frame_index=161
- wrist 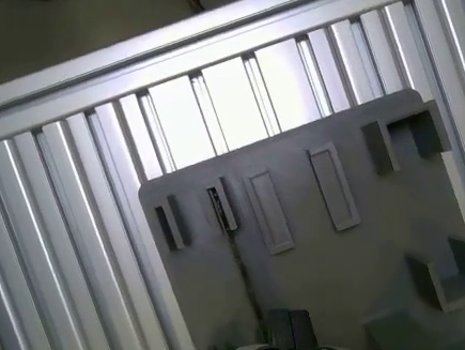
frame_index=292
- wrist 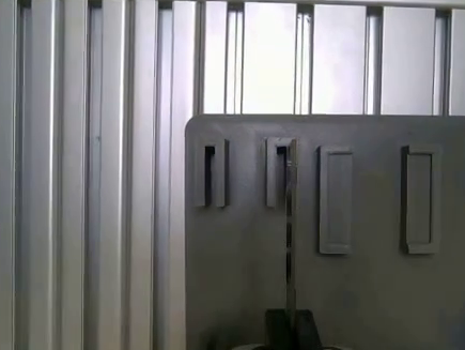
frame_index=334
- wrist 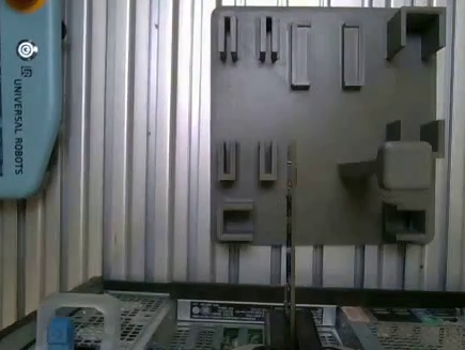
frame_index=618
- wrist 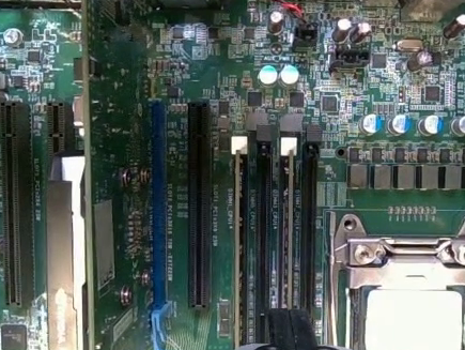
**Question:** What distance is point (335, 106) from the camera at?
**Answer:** I'd estimate 18.6 cm.

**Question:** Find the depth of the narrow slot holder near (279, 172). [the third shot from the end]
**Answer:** Around 22.5 cm.

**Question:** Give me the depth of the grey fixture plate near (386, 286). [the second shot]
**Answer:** 22.7 cm, roughly.

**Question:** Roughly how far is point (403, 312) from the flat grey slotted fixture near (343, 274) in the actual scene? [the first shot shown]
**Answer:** Straight line: 4.9 cm.

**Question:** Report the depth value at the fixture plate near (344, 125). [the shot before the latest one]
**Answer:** 38.2 cm.

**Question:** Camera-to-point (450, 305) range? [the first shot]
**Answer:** It's 24.7 cm away.

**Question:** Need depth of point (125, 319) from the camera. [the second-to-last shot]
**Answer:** Close to 31.9 cm.

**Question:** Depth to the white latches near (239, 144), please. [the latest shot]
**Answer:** About 17.0 cm from the camera.

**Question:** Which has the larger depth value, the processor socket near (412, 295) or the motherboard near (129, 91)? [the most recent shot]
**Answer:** The processor socket is farther.

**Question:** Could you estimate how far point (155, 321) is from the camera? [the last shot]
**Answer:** Somewhere near 18.1 cm.

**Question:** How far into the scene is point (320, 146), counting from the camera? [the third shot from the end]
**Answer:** Approximately 22.5 cm.

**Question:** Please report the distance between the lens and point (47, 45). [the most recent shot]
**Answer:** I'd say 19.5 cm.

